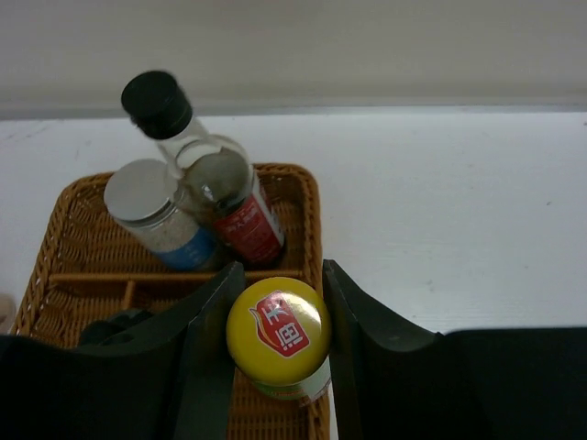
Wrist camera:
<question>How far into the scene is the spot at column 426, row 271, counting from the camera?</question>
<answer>39.1cm from the camera.</answer>
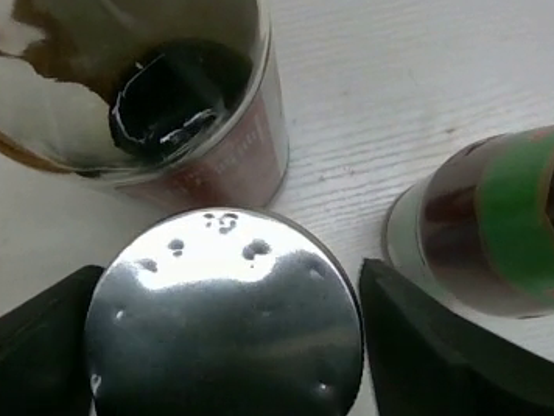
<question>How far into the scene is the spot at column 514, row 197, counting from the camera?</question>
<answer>12.8cm from the camera.</answer>
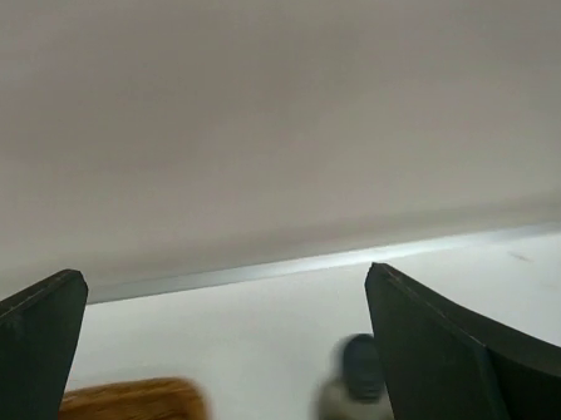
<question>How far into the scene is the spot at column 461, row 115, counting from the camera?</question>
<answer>45.9cm from the camera.</answer>
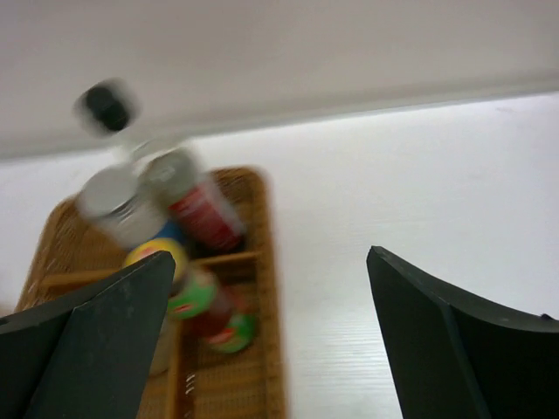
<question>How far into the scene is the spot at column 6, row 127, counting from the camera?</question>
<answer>60.3cm from the camera.</answer>
